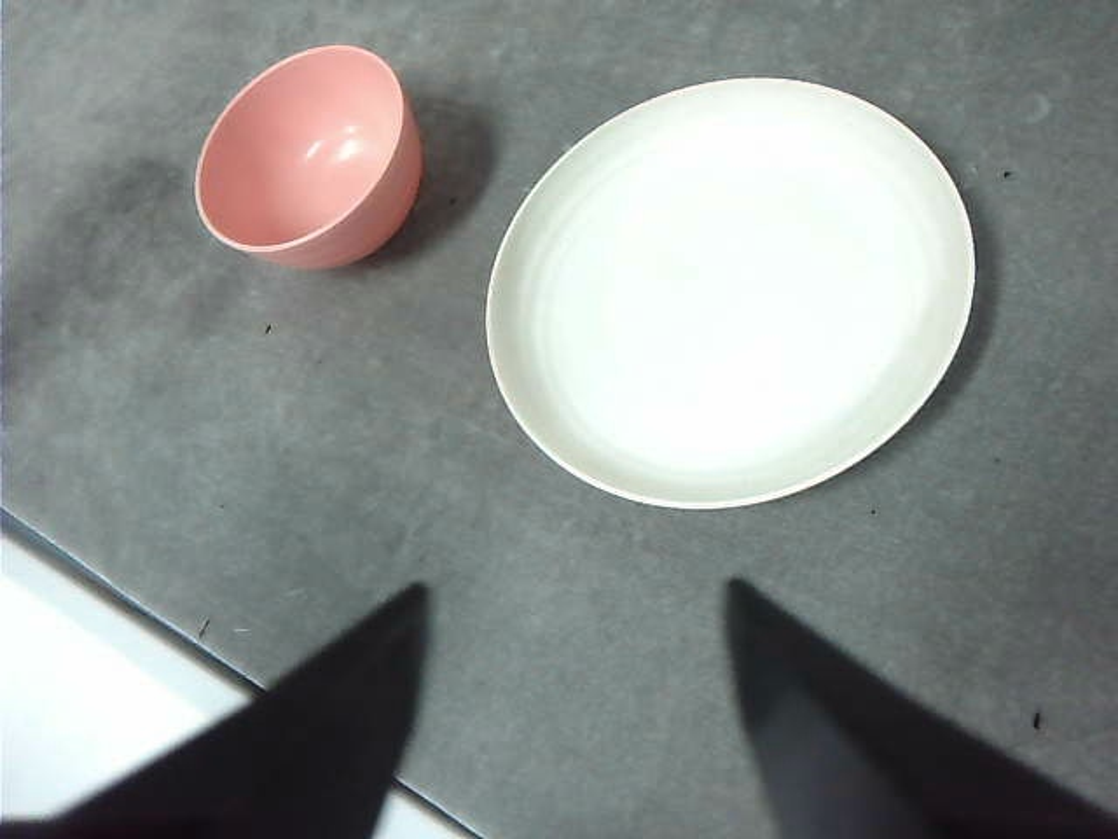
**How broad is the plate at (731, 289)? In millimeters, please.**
202

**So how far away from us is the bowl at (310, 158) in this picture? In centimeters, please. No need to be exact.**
45

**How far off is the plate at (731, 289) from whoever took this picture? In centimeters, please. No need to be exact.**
35

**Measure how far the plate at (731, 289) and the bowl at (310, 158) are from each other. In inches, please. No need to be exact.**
10

